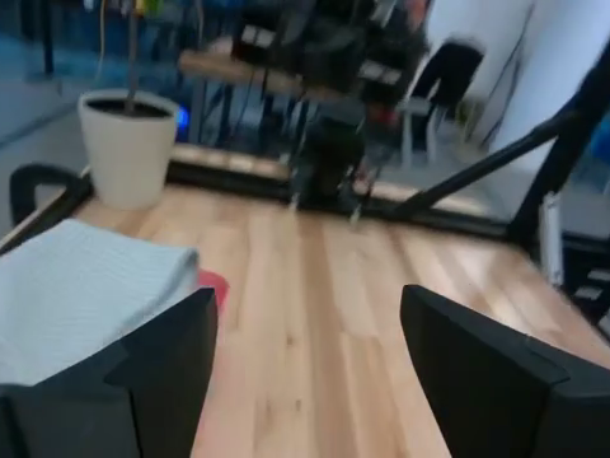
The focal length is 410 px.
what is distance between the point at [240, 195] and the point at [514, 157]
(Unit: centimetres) roughly 46.2 cm
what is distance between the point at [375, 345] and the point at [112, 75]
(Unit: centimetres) roughly 401.1 cm
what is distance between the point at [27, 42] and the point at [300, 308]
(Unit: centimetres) roughly 478.3 cm
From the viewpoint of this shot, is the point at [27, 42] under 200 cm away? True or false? false
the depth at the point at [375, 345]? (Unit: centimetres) roughly 45.6 cm
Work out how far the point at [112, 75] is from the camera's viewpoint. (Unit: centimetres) roughly 365.7 cm
